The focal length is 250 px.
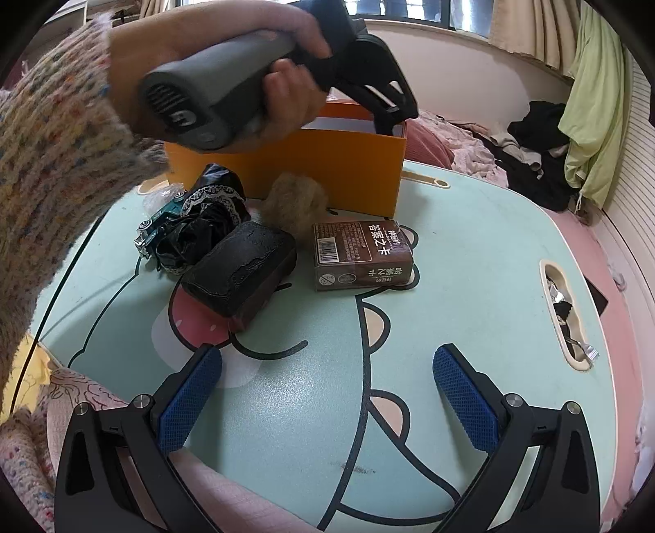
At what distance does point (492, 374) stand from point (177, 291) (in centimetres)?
17.9

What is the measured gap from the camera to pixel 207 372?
0.086 meters

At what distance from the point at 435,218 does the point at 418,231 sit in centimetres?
2.9

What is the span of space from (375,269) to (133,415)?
0.122 metres

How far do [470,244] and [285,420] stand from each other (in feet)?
0.575

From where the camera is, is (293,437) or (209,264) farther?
(209,264)

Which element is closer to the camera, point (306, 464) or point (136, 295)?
point (306, 464)

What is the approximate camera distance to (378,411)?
9.2 centimetres

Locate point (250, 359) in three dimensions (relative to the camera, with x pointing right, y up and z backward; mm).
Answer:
(-34, -38, -105)

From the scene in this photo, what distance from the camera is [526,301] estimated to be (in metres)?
0.136

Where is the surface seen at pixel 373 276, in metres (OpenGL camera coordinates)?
(0.025, 0.000, -0.130)

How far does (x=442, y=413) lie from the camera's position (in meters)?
0.090

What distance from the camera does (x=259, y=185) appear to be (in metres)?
0.189

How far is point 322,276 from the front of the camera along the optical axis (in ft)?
0.417

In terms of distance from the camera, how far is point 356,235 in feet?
0.450

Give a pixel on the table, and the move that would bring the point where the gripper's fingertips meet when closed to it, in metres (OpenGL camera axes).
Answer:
(471, 254), offset (0.107, 0.052, -0.035)

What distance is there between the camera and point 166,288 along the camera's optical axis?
0.426 ft
